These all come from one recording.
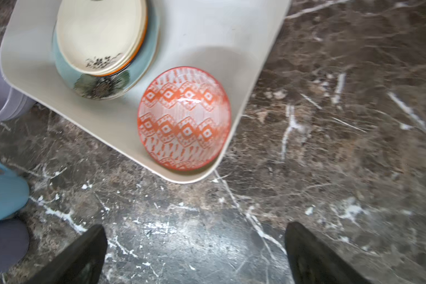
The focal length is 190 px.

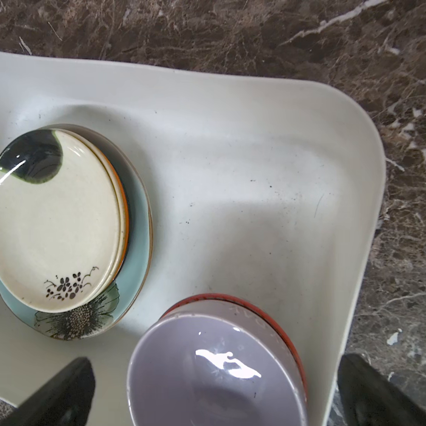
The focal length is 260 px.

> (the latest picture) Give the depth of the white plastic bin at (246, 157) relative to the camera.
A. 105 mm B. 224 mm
B.
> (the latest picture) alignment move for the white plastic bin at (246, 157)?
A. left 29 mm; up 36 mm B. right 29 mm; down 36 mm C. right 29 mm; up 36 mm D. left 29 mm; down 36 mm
C.
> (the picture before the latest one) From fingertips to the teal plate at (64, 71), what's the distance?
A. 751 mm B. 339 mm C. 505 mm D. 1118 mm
B.
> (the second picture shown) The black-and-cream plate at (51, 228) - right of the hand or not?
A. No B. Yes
A.
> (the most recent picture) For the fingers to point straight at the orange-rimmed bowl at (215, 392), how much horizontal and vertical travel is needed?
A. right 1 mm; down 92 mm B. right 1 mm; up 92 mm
A.
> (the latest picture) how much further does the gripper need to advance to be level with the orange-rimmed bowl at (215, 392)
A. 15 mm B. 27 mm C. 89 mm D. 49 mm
D.
